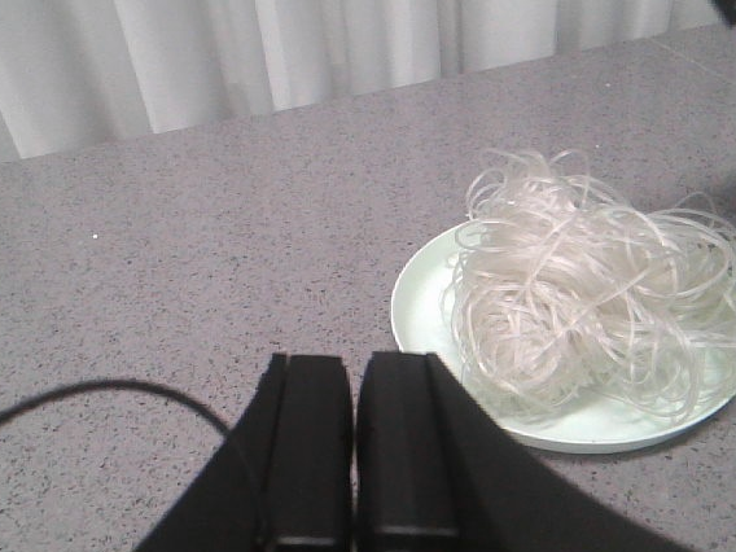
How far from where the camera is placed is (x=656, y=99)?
569 mm

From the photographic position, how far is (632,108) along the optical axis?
22.09 inches

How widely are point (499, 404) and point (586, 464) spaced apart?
45 millimetres

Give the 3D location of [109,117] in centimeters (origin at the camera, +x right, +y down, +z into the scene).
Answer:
(-26.9, -16.5, 65.3)

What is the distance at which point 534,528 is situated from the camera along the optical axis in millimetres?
68

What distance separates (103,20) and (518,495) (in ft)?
2.078

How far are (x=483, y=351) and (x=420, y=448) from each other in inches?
8.46

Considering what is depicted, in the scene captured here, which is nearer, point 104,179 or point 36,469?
point 36,469

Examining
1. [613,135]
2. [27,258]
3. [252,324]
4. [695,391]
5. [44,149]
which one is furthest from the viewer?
[44,149]

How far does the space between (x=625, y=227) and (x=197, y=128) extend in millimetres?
461

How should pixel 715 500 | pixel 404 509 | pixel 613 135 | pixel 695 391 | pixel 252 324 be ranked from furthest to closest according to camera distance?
1. pixel 613 135
2. pixel 252 324
3. pixel 695 391
4. pixel 715 500
5. pixel 404 509

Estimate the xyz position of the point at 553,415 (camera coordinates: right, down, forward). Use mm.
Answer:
(90, 67, 313)

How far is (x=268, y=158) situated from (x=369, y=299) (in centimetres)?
22.5

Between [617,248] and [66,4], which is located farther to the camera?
[66,4]

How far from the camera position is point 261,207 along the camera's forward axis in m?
0.500

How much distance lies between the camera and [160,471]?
1.036ft

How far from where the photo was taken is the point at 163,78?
61.2cm

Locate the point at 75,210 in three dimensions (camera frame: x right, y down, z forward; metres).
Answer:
(-0.245, -0.055, 0.530)

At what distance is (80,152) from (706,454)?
1.902ft

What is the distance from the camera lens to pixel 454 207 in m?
0.470

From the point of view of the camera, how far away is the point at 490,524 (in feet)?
0.229

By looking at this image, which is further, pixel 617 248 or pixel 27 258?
pixel 27 258

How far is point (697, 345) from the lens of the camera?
0.335 metres
